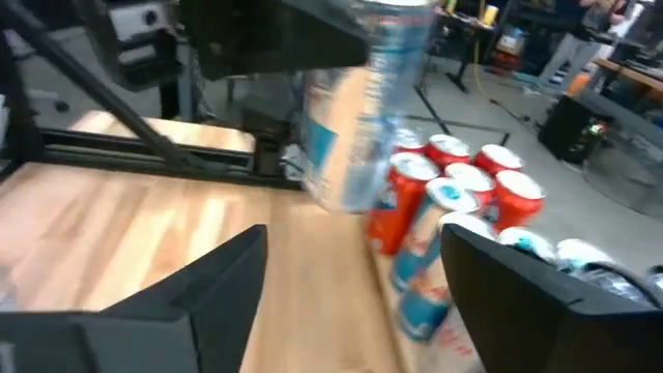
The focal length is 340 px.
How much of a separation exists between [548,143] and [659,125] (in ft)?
2.51

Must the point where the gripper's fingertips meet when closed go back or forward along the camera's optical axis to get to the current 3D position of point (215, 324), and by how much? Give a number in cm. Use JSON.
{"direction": "back", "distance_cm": 4.2}

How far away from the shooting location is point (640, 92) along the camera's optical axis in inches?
114.41

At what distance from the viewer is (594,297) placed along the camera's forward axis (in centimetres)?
6.1

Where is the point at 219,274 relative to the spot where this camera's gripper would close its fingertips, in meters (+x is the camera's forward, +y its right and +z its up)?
(-0.039, -0.034, 0.000)

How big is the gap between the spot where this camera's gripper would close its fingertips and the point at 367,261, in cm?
39.1

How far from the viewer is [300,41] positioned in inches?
5.70

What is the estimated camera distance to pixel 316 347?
367mm

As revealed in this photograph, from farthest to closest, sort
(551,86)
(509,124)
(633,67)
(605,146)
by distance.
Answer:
(551,86) > (509,124) > (605,146) > (633,67)

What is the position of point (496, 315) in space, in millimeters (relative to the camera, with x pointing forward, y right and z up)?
(77, 39, -30)

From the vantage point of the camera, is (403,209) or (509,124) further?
(509,124)

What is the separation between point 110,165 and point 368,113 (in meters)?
0.53

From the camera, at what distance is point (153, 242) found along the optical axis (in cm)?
44.0

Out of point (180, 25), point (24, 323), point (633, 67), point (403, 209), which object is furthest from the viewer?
point (633, 67)

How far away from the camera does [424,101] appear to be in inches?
144.77

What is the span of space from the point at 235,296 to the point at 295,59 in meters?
0.11

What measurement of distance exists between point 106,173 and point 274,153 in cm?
27.0

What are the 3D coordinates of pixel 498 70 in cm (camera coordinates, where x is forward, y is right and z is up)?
(445.1, 227.3, 154.5)

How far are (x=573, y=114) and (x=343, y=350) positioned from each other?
3.47 metres

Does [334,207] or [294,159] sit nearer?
[334,207]

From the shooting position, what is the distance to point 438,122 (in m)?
3.21

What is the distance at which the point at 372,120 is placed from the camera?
17.6 cm

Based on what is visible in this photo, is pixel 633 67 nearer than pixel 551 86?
Yes

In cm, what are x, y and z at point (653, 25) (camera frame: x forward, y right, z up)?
(287.3, 279.2, 138.6)

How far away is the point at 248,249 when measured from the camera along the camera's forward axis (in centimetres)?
8.4

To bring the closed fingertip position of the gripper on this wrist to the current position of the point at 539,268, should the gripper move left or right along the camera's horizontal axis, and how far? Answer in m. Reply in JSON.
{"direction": "right", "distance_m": 0.036}

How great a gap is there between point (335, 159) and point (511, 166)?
1.093 feet
